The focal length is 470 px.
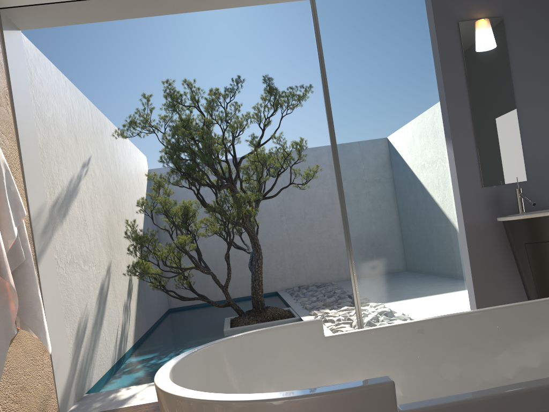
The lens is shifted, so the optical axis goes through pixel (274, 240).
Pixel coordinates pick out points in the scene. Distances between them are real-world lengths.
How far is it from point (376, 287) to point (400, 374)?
1.76 m

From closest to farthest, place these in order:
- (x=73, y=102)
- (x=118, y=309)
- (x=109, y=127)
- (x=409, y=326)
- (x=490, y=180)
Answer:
1. (x=409, y=326)
2. (x=490, y=180)
3. (x=73, y=102)
4. (x=118, y=309)
5. (x=109, y=127)

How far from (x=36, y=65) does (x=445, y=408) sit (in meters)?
4.24

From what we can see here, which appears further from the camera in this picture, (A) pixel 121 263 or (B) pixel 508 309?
(A) pixel 121 263

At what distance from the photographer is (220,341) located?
179cm

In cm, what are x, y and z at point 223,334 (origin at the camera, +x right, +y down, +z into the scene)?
(-64, 119, 603)

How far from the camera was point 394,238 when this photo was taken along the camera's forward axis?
3674mm

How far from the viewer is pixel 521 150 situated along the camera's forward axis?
3.64 meters

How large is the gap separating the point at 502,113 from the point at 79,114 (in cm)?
413

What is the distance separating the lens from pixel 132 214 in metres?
7.09

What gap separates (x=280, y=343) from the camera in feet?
6.22

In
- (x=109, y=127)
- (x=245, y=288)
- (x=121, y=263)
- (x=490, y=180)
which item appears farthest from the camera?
(x=245, y=288)

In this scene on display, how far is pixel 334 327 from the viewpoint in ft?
16.7

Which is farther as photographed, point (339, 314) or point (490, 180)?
point (339, 314)

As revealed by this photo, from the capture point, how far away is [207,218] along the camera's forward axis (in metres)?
7.15

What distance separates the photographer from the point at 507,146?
3626mm

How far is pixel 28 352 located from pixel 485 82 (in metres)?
3.79

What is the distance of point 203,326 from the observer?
6.87 m

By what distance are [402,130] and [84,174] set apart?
3.24m

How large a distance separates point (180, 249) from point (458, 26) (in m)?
4.25

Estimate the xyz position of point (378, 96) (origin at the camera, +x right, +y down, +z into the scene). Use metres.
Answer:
(0.81, -1.11, 3.67)

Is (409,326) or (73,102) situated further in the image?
(73,102)

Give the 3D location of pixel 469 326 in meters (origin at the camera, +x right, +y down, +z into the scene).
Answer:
(0.81, 0.36, 1.97)
